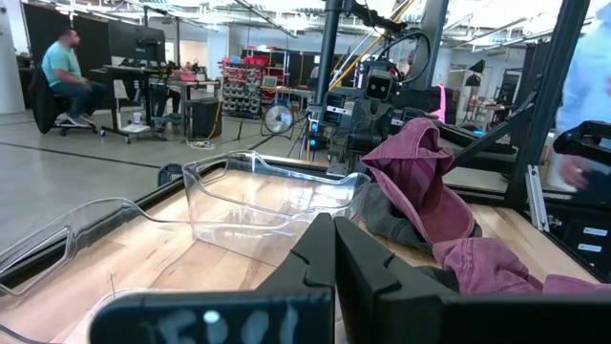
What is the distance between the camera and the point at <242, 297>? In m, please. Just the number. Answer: 0.036
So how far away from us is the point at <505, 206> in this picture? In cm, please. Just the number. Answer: 69.4
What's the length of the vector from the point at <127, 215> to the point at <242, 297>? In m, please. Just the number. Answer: 0.471
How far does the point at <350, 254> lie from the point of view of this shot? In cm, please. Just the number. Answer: 7.8
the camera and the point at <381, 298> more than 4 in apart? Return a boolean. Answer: false
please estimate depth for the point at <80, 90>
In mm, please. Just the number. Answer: 3551
